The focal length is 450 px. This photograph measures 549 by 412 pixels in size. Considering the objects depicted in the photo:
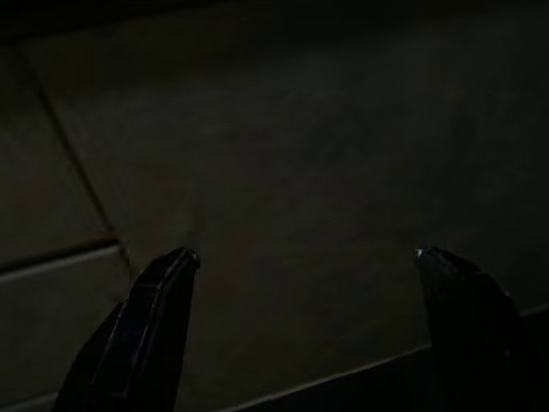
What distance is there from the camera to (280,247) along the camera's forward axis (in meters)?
0.441

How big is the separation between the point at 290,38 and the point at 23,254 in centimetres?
26.4

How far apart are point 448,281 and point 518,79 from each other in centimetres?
34.4

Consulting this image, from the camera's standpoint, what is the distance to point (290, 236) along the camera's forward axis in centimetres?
43.3

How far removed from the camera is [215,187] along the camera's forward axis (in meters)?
0.361

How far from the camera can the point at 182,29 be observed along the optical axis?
25.8cm

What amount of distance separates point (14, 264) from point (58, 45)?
0.199m

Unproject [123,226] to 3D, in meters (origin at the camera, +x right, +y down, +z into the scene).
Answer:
(-0.123, 0.017, 0.364)

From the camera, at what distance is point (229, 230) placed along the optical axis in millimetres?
403

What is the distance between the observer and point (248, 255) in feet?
1.430

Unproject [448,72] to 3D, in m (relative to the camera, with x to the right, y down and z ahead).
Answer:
(0.133, -0.102, 0.342)

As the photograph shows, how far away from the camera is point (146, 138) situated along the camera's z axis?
0.310 m

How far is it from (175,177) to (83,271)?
0.129 m

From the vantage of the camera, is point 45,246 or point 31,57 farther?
point 45,246

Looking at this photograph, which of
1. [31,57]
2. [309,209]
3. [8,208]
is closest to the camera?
[31,57]

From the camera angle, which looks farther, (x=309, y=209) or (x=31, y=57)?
(x=309, y=209)

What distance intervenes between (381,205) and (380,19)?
0.193 metres

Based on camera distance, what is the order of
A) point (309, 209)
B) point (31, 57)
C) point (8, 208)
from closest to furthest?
point (31, 57) < point (8, 208) < point (309, 209)

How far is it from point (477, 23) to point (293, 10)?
14.1 centimetres

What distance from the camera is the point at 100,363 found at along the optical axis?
7.0cm

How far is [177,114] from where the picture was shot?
0.303 m

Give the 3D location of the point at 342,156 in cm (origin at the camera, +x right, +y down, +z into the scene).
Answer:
(5.7, -4.1, 37.6)

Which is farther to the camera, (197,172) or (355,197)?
(355,197)
